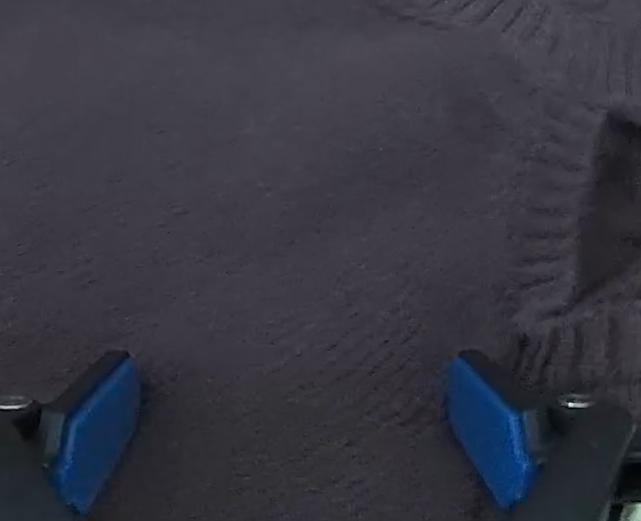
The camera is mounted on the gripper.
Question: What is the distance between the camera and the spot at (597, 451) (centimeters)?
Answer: 9.1

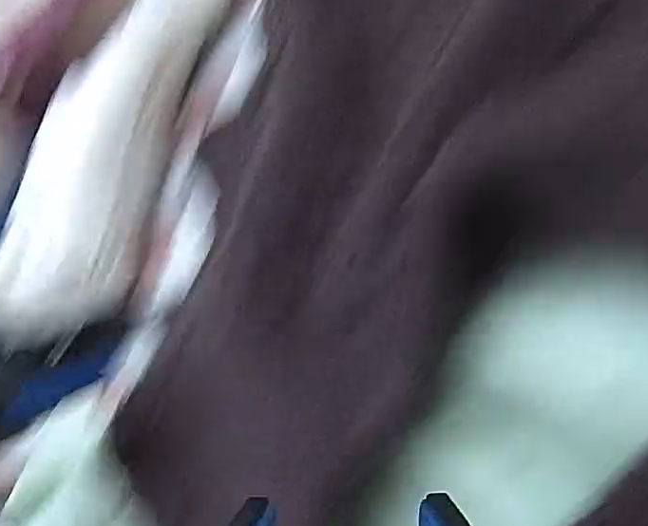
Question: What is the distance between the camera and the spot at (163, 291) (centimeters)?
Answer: 49.7

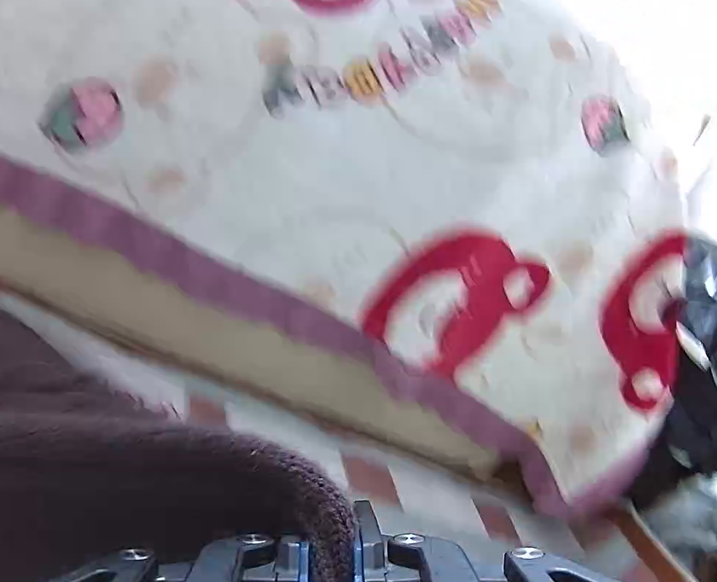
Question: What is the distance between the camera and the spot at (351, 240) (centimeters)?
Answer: 52.4

